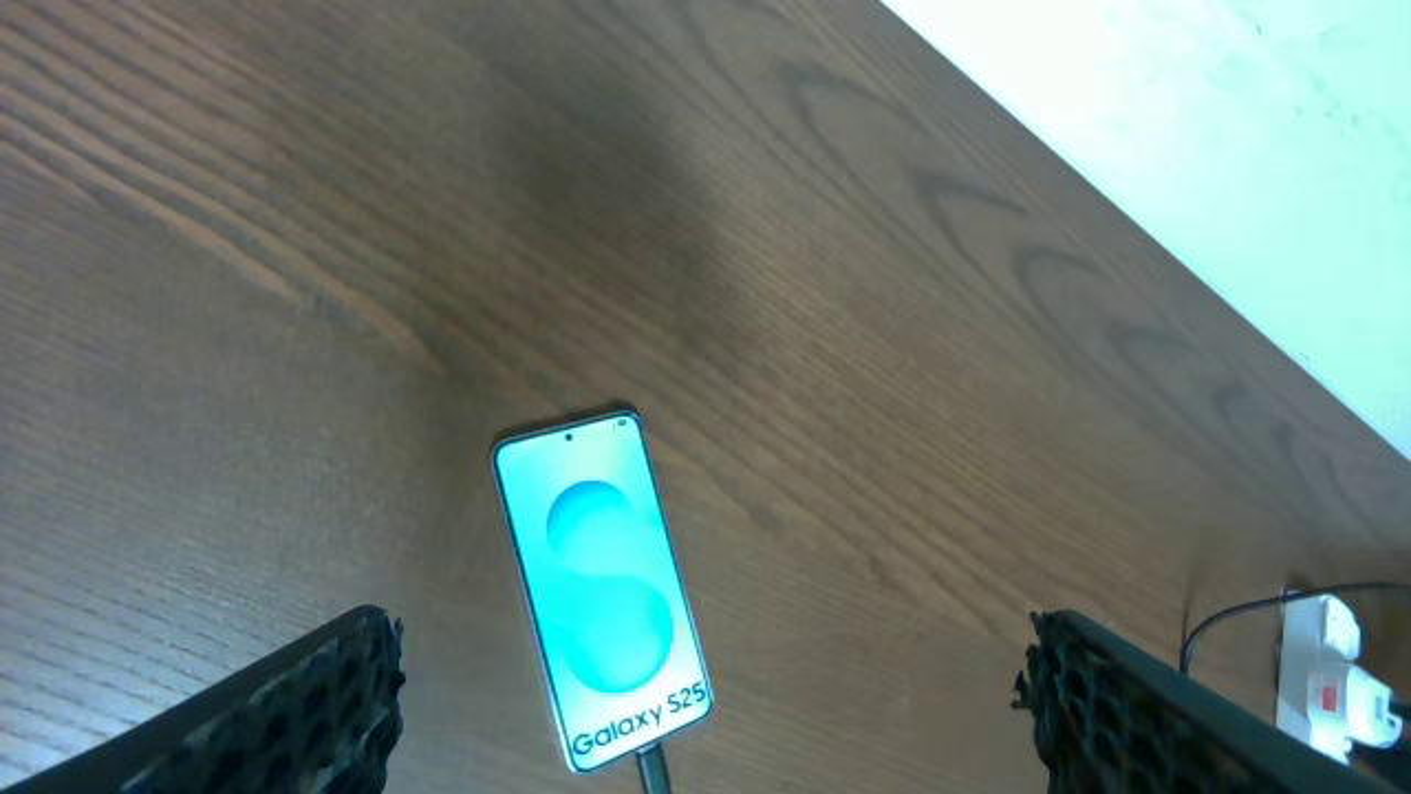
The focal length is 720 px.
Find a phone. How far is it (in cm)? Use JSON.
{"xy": [605, 587], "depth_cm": 31.6}
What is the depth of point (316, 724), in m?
0.081
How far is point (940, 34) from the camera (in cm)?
48.0
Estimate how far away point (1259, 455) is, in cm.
59.4
